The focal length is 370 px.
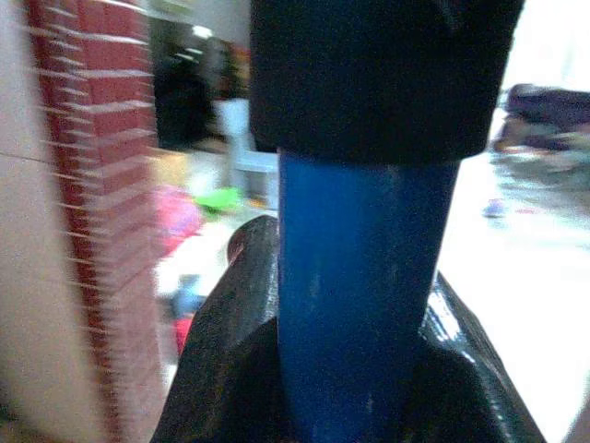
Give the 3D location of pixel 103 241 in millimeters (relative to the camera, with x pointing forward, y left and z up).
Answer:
(648, 322, -42)

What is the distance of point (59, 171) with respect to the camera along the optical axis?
2.002 ft

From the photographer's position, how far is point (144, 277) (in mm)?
783

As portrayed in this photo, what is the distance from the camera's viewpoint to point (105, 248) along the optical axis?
0.653 m

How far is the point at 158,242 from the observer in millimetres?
811

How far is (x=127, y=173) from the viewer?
0.680m

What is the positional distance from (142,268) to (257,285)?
2.534 feet

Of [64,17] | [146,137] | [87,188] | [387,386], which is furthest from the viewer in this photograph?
[146,137]

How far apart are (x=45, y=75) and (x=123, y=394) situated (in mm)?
621

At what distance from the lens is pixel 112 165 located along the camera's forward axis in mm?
637

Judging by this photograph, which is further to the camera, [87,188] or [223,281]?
[87,188]

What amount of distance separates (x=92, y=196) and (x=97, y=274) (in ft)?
0.492

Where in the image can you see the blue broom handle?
(355, 278)

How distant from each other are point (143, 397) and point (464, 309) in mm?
952

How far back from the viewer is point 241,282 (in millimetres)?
66

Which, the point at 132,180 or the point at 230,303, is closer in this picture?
the point at 230,303

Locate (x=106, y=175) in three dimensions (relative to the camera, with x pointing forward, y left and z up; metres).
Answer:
(0.628, 0.308, 0.068)

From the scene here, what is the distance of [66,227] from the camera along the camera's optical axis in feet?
2.140
